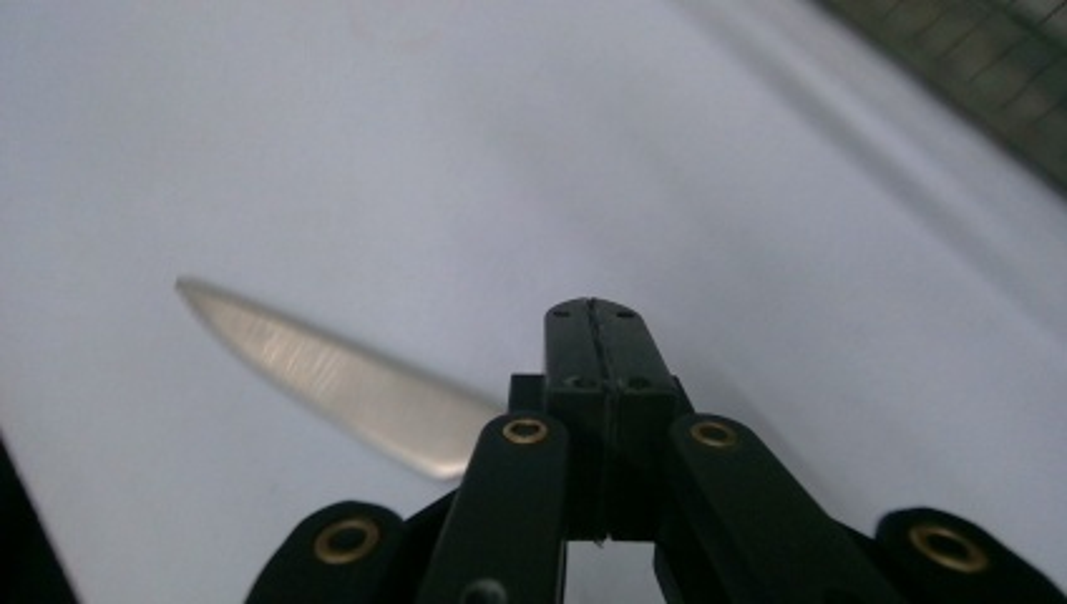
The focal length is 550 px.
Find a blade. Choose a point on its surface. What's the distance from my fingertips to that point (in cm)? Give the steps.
Where the fingertips would meet: pixel (576, 333), depth ≈ 11.2 cm
Blade: pixel (330, 378), depth ≈ 14.7 cm
Forward = object depth - fingertip depth = 14.7 - 11.2 = 3.5 cm
Right of the fingertips ≈ -6.3 cm
Down from the fingertips ≈ 1.4 cm
Total distance = sqrt(forward^2 + right^2 + down^2) = sqrt(3.5^2 + (-6.3)^2 + 1.4^2) = 7.3 cm
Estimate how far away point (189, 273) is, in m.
0.160
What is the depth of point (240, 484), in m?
0.141
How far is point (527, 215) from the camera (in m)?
0.157
